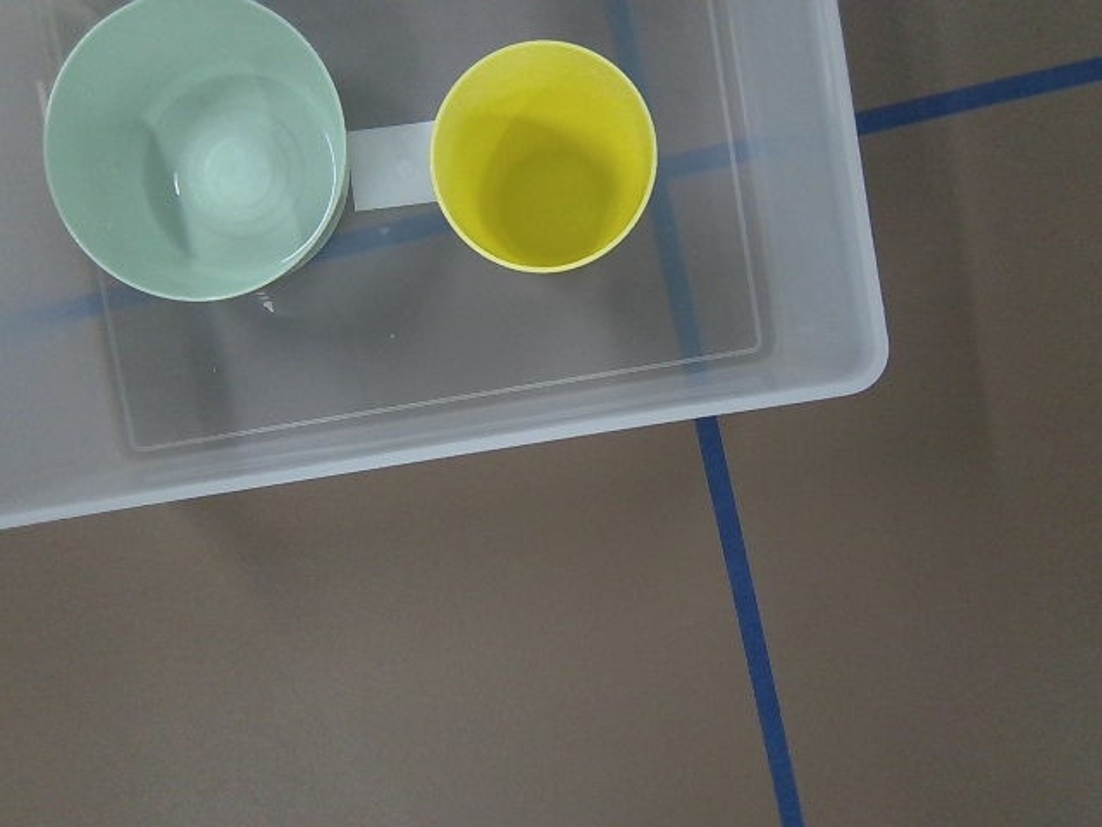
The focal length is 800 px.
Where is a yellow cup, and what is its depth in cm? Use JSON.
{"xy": [544, 155], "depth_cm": 34.5}
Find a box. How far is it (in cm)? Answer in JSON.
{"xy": [827, 369], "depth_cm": 28.2}
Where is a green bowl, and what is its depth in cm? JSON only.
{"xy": [193, 149], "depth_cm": 35.2}
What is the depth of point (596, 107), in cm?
30.3
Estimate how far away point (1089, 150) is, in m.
0.34
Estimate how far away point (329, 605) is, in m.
0.36
